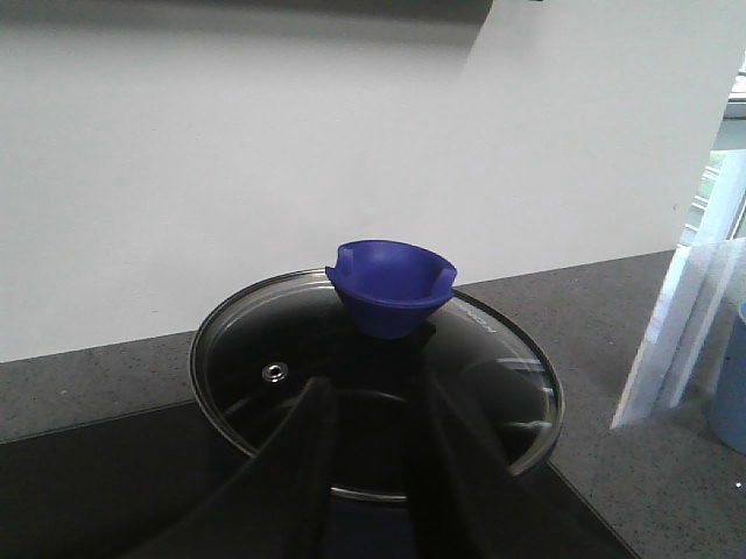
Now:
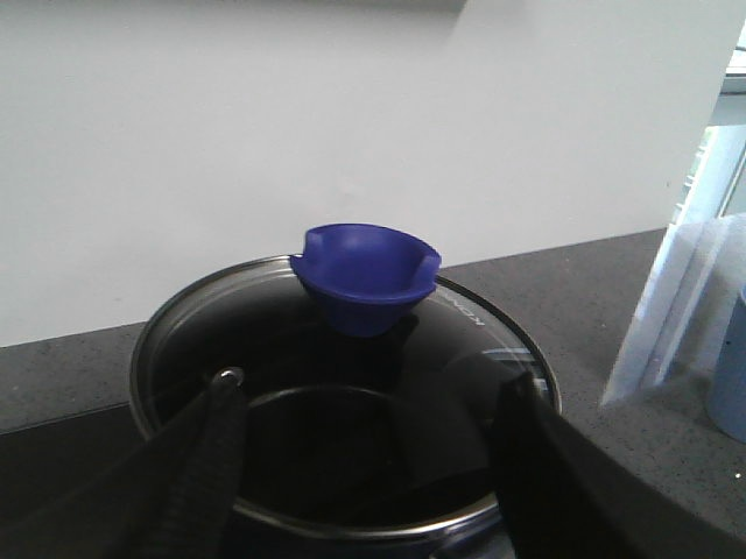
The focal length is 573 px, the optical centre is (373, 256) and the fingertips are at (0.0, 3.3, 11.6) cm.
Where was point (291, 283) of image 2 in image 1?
[324, 294]
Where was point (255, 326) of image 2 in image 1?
[293, 330]
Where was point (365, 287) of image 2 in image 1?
[391, 294]
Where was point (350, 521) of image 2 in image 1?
[375, 487]
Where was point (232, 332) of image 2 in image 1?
[273, 335]
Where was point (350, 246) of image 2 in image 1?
[377, 260]
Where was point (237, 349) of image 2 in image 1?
[279, 350]
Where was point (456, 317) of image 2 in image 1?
[470, 326]
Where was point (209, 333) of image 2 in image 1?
[252, 336]
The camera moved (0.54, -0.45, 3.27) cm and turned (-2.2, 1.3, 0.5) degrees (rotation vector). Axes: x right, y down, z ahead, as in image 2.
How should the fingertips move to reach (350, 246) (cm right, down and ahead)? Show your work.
In image 1: (377, 260)
Lens distortion: small
With the camera's turn undone = (377, 260) rotated by (2.2, -1.3, -0.5) degrees = (364, 238)
Parallax in x = 364 − 350 = 14 px
Pixels from centre = 364 − 373 = -9 px
Depth = (focal length × move right − pixels from centre × move ahead) ÷ parallax = (573 × 0.54 − (-9) × 3.27) ÷ 14 = (309.42 − (-29.43)) ÷ 14 = 338.85 ÷ 14 = 24.2 cm
Right of the camera = (x − centre x) × depth ÷ focal length = (350 − 373) × 24.2 ÷ 573 = -1.0 cm
Down from the camera = (y − centre y) × depth ÷ focal length = (246 − 256) × 24.2 ÷ 573 = -0.4 cm
From the fingertips = (right, down, depth) − fingertips = (-1.0, -0.4, 24.2) − (0.0, 3.3, 11.6) = (-1.0, -3.7, 12.6) cm
Is that point where the fingertips would close? no
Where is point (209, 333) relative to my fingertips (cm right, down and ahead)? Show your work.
In image 1: (252, 336)
Lens distortion: small
With the camera's turn undone = (252, 336) rotated by (2.2, -1.3, -0.5) degrees = (240, 315)
Parallax in x = 240 − 209 = 31 px
Pixels from centre = 240 − 373 = -133 px
Depth = (focal length × move right − pixels from centre × move ahead) ÷ parallax = (573 × 0.54 − (-133) × 3.27) ÷ 31 = (309.42 − (-434.91)) ÷ 31 = 744.33 ÷ 31 = 24.0 cm
Right of the camera = (x − centre x) × depth ÷ focal length = (209 − 373) × 24.0 ÷ 573 = -6.9 cm
Down from the camera = (y − centre y) × depth ÷ focal length = (333 − 256) × 24.0 ÷ 573 = 3.2 cm
From the fingertips = (right, down, depth) − fingertips = (-6.9, 3.2, 24.0) − (0.0, 3.3, 11.6) = (-6.9, -0.1, 12.4) cm
Is that point where the fingertips would close? no
